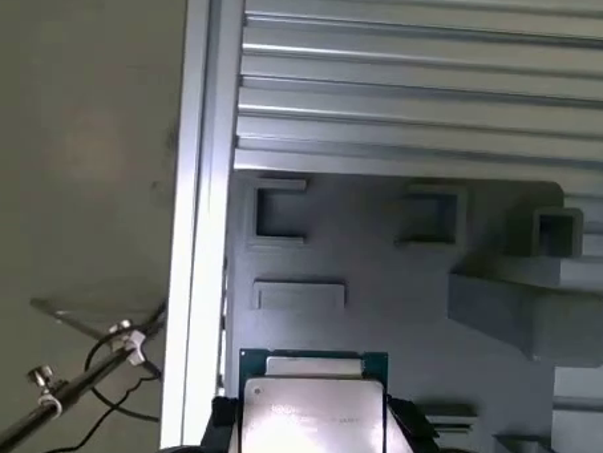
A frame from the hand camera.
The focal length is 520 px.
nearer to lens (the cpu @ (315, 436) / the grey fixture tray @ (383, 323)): The cpu.
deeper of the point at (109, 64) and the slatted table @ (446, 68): The point at (109, 64).
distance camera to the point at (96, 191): 121 cm.
